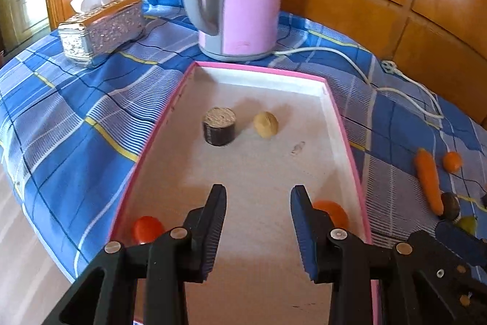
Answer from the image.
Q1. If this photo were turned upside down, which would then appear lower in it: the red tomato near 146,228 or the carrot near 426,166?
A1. the carrot

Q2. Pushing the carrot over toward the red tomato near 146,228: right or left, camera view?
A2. left

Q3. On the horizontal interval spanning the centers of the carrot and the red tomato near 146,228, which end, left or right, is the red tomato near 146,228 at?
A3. left

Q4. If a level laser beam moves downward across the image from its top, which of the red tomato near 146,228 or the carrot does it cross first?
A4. the carrot

